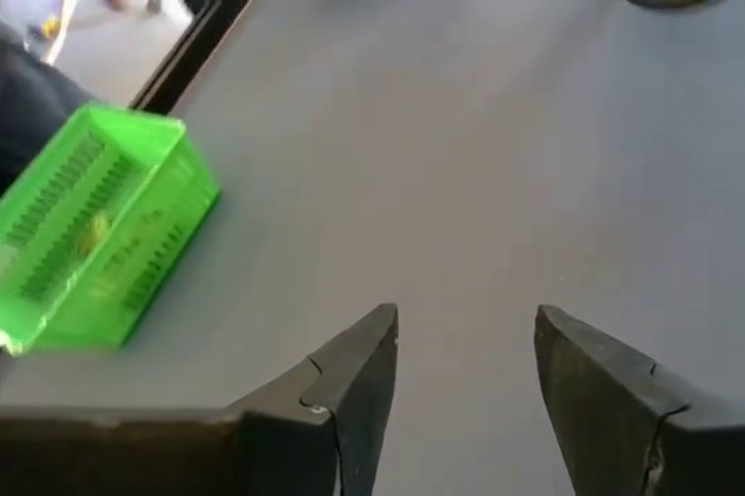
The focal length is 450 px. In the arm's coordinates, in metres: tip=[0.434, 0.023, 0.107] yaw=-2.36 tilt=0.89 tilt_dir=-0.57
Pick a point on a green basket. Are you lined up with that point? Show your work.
Green basket: pixel (91, 225)
Spot straight below the gripper: (512, 412)
Offset right in the image ≈ -0.271 m
Offset up in the image ≈ 0.131 m
Image right, in the arm's axes = (cos(yaw), sin(yaw)) = (cos(-2.36), sin(-2.36)) = (-0.710, -0.704)
Image up, in the arm's axes = (-sin(yaw), cos(yaw)) = (0.704, -0.710)
Move = offset right × image right + offset up × image up = -0.271 × (-0.710, -0.704) + 0.131 × (0.704, -0.710) = (0.285, 0.098) m
Target = tip + move = (0.434, 0.023) + (0.285, 0.098) = (0.719, 0.121) m
Distance to move = √(0.285² + 0.098²) = 0.301 m
Lined up (within 0.02 m)? 0.301 ≥ 0.02, so no
